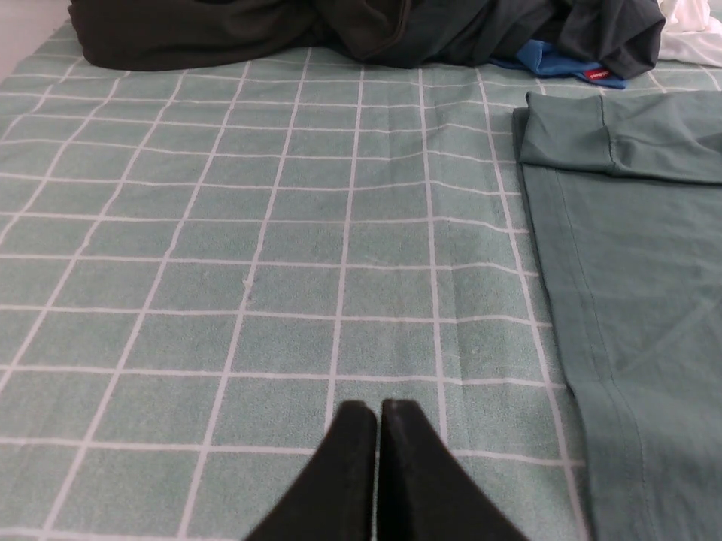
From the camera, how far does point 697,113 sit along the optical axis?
504 millimetres

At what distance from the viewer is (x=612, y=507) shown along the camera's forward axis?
0.249 m

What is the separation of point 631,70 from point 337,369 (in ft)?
1.288

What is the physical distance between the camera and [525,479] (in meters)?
0.259

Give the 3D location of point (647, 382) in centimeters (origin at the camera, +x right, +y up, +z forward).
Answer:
(12.5, -4.9, 29.7)

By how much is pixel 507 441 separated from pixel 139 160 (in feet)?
0.990

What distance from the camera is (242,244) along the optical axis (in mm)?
376

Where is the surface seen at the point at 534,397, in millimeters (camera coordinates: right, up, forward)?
(74, -55, 291)

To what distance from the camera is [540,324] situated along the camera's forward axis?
0.327 m

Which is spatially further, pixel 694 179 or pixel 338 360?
pixel 694 179

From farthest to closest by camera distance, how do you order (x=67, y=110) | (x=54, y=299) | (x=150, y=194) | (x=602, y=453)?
1. (x=67, y=110)
2. (x=150, y=194)
3. (x=54, y=299)
4. (x=602, y=453)

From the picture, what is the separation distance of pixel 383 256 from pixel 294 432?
12.4 centimetres

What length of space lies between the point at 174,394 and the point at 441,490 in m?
0.228

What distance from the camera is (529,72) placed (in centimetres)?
56.2

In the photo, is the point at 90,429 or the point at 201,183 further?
the point at 201,183

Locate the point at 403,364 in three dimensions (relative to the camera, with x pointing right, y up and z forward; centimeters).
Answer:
(1.9, -4.3, 30.5)

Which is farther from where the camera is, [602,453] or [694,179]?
[694,179]

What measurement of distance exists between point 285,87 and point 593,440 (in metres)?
0.373

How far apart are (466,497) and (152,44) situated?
54.2 centimetres

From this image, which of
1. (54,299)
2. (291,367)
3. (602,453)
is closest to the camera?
(602,453)

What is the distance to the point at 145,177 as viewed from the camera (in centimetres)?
42.9

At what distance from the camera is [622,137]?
46.0 cm

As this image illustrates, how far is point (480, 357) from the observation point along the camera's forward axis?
309mm
